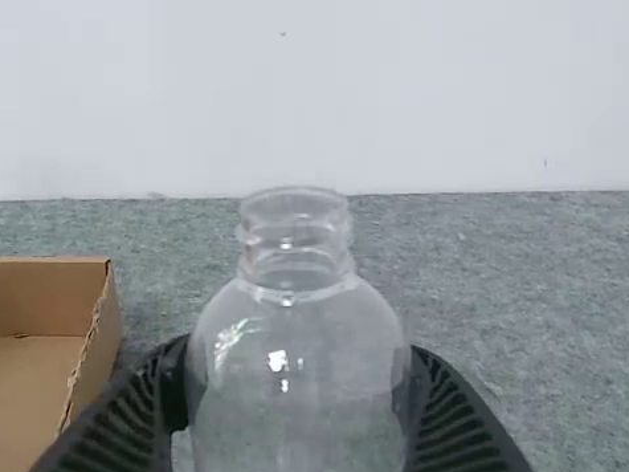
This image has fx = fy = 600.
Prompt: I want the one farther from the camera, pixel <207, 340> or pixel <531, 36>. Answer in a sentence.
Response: The more distant is pixel <531, 36>.

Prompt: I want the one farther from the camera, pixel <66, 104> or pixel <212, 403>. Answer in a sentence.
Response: The more distant is pixel <66, 104>.

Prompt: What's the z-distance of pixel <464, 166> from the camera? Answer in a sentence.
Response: Its depth is about 525 millimetres.

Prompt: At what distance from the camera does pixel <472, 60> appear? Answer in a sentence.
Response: The camera is 474 millimetres from pixel <472, 60>.

